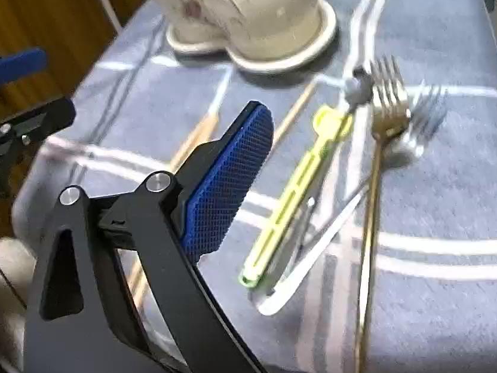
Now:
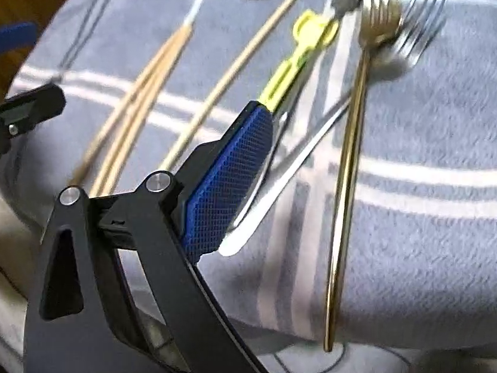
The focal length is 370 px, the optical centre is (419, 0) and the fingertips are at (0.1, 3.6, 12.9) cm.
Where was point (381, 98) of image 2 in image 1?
[394, 183]
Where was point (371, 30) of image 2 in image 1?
[382, 125]
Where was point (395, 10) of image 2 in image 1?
[402, 108]
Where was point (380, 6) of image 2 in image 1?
[389, 104]
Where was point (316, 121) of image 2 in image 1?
[339, 203]
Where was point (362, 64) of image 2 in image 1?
[376, 154]
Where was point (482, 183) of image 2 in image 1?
[480, 251]
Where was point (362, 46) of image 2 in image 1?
[375, 139]
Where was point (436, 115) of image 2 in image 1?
[440, 196]
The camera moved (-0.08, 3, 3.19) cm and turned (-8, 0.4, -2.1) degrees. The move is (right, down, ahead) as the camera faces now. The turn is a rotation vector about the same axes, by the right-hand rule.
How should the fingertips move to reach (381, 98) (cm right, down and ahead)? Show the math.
Same point in image 1: (394, 183)
Lens distortion: too large to triangulate
Depth ≈ 18.2 cm
Right of the camera ≈ -1.9 cm
Down from the camera ≈ 5.0 cm
Offset = (right, down, depth) - fingertips = (-1.9, 5.0, 18.2) - (0.1, 3.6, 12.9) = (-2.0, 1.4, 5.3) cm
Between the fingers? no
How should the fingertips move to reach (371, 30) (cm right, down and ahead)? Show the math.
Same point in image 1: (382, 125)
Lens distortion: too large to triangulate
Depth ≈ 20.9 cm
Right of the camera = (x - centre x) * depth / focal length = (371 - 419) * 20.9 / 370 = -2.7 cm
Down from the camera = (y - centre y) * depth / focal length = (30 - 0) * 20.9 / 370 = 1.7 cm
Offset = (right, down, depth) - fingertips = (-2.7, 1.7, 20.9) - (0.1, 3.6, 12.9) = (-2.8, -1.9, 8.0) cm
Between the fingers? no
